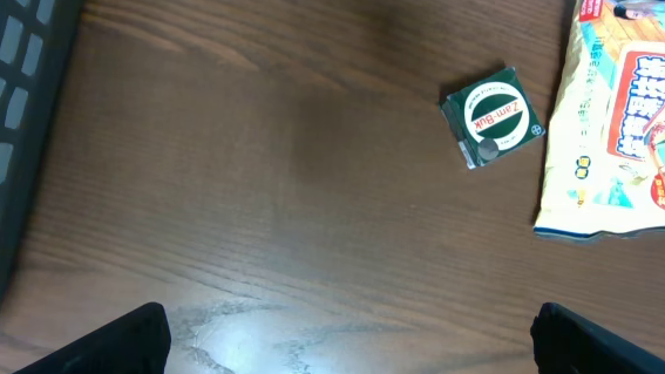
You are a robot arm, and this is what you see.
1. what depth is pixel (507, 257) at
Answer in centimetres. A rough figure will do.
Roughly 32 centimetres from the viewpoint.
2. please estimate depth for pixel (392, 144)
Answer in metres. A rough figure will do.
Roughly 0.32 metres.
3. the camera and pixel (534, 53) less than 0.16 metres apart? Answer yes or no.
no
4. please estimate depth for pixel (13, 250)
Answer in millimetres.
279 millimetres, roughly.
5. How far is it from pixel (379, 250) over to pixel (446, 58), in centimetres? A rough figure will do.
Close to 18 centimetres.
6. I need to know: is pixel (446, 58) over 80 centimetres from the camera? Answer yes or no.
no
